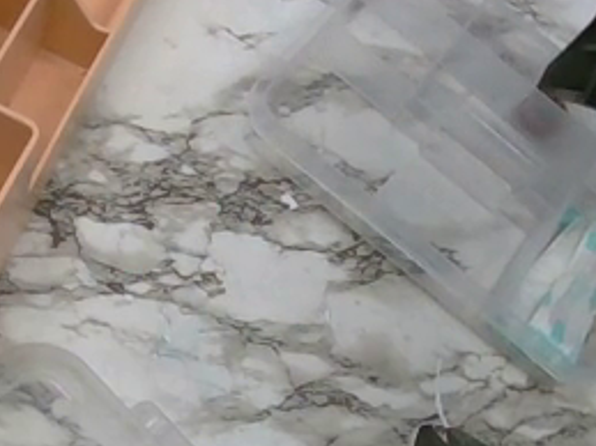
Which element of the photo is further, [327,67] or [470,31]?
[470,31]

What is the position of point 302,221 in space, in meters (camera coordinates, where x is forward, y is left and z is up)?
(0.421, -0.001, 0.000)

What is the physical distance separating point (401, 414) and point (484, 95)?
0.598 feet

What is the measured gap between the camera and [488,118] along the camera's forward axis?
0.48m

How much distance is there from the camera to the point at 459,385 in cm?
41.5

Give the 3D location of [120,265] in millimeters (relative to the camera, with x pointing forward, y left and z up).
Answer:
(380, 76, -18)

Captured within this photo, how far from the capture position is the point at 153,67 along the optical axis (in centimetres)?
42.6

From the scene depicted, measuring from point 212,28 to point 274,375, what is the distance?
17.3cm

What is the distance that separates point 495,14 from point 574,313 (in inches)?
6.72

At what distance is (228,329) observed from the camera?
386 millimetres

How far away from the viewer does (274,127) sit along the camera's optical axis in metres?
0.44

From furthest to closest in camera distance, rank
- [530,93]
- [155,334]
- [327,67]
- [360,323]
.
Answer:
1. [530,93]
2. [327,67]
3. [360,323]
4. [155,334]

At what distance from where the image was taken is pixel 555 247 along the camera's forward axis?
18.37 inches

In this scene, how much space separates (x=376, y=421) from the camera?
39.3 centimetres

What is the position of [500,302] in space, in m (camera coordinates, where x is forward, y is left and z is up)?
(0.441, -0.096, -0.039)

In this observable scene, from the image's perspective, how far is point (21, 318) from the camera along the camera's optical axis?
1.167 ft

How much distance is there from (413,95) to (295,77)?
0.206ft

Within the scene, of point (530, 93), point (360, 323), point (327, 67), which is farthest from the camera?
point (530, 93)

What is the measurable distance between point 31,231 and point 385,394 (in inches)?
6.67

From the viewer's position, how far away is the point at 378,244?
43.1 cm

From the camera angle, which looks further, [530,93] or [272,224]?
[530,93]

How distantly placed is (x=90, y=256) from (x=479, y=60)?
23.9 cm

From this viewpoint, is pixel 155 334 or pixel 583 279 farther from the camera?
pixel 583 279
